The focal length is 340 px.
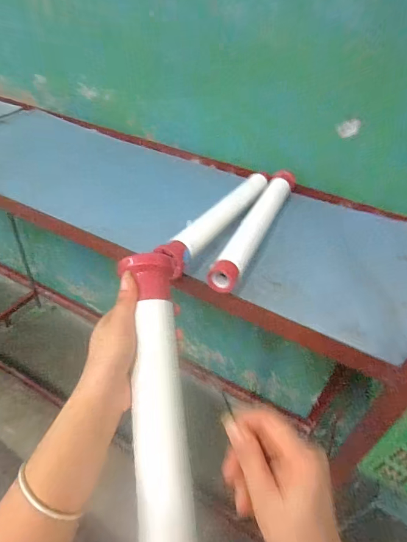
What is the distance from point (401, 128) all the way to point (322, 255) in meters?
0.335

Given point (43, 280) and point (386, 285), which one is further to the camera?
point (43, 280)

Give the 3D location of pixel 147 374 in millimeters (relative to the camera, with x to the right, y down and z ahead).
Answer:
(-51, 94, 314)

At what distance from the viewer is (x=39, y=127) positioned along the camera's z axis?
1.048 meters

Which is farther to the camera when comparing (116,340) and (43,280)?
(43,280)

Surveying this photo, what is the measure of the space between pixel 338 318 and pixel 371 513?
0.529 m

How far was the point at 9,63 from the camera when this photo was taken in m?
1.166

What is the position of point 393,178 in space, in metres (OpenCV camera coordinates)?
(0.439, -0.213, 0.792)

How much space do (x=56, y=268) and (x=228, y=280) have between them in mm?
1464

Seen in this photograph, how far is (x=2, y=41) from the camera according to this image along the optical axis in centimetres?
113.4

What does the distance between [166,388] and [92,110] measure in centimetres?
103.6

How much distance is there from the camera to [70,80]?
1.090m

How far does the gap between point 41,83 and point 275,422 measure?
129.8 cm

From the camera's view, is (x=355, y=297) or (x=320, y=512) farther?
(x=355, y=297)

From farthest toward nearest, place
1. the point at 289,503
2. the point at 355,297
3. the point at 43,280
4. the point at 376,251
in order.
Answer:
the point at 43,280, the point at 376,251, the point at 355,297, the point at 289,503

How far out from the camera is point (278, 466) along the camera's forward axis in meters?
0.248

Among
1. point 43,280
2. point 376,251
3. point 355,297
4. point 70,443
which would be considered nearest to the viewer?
point 70,443

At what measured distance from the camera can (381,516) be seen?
0.760m

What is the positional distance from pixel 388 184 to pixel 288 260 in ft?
1.189

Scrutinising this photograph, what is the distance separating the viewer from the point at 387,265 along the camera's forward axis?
2.208 ft

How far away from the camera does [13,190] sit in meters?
1.028

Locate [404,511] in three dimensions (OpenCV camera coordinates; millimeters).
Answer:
(424, 507, 726)

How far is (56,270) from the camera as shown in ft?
5.800
